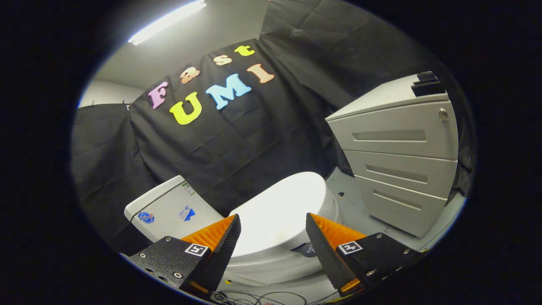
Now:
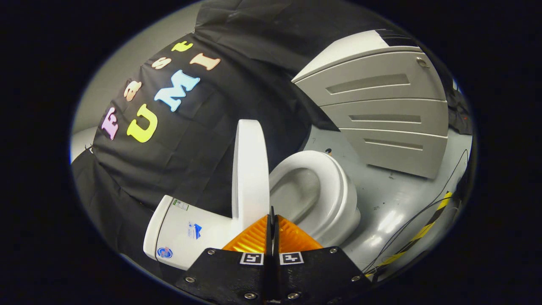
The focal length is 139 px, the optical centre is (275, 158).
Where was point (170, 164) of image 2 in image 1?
[193, 153]
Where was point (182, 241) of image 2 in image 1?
[170, 216]
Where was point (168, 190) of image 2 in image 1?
[182, 173]
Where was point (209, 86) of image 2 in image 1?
[257, 99]
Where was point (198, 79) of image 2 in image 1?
[249, 88]
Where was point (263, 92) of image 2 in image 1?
[304, 120]
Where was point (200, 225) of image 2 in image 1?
[195, 212]
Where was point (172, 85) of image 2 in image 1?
[225, 85]
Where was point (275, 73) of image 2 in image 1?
[319, 105]
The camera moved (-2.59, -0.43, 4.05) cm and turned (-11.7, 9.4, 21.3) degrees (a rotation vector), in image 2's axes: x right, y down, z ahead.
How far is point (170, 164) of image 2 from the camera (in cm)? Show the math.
In image 1: (193, 153)
Lens distortion: too large to triangulate
Depth ~ 83.2 cm
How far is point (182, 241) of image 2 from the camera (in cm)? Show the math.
In image 1: (170, 216)
Lens distortion: too large to triangulate
Depth ~ 27.2 cm
